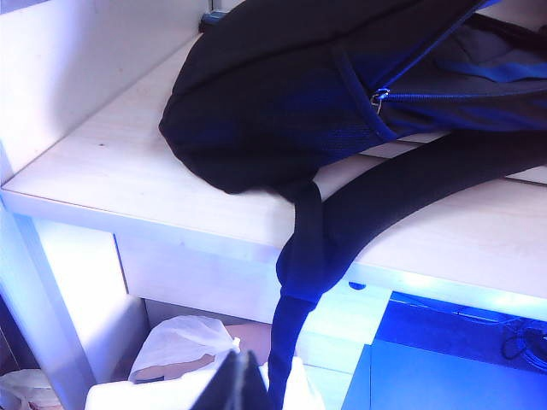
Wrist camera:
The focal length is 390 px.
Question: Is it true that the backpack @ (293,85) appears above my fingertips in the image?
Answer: yes

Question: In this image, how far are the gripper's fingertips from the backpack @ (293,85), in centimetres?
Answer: 24.9

